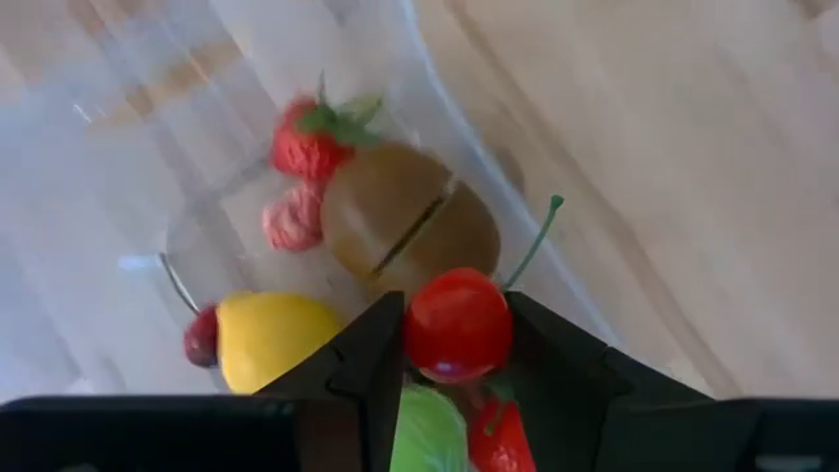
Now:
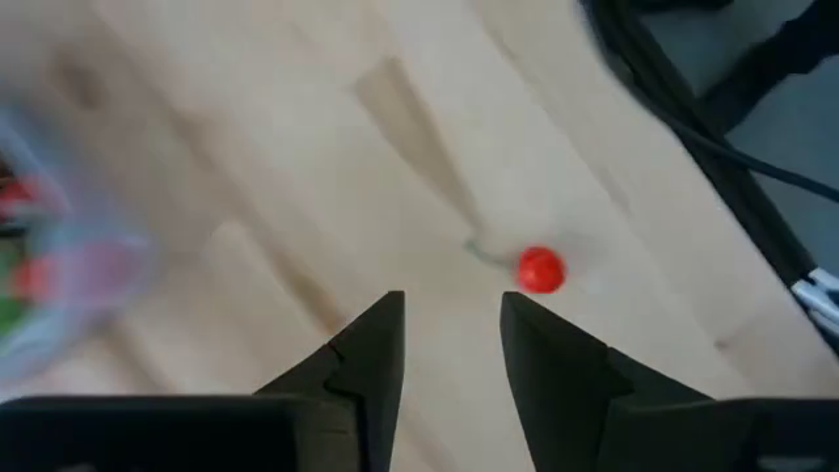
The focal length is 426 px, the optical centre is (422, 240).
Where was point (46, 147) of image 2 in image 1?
hidden
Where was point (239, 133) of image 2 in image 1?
[688, 241]
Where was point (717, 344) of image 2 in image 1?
out of view
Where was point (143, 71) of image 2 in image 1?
[572, 158]
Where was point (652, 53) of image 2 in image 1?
out of view
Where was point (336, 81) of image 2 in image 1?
[807, 182]
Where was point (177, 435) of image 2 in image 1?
on the gripper
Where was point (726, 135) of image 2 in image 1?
out of view
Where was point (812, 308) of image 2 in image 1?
out of view
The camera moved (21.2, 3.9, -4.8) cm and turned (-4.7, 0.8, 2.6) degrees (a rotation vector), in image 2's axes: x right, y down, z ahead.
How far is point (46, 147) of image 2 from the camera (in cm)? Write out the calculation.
Same point in image 1: hidden, so can't triangulate
Depth ≈ 22.8 cm
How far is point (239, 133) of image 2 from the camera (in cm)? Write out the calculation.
Same point in image 1: (688, 241)
Lens distortion: small
Without the rotation = (688, 241) rotated by (4.7, -0.8, -2.6) degrees = (680, 194)
Parallax in x = 680 − 239 = 441 px
Pixels from centre = 680 − 422 = 258 px
Depth = (focal length × move right − pixels from centre × move ahead) / parallax = (426 × 21.2 − 258 × (-4.8)) / 441 = (9031.2 − (-1238.4)) / 441 = 10269.6 / 441 = 23.3 cm
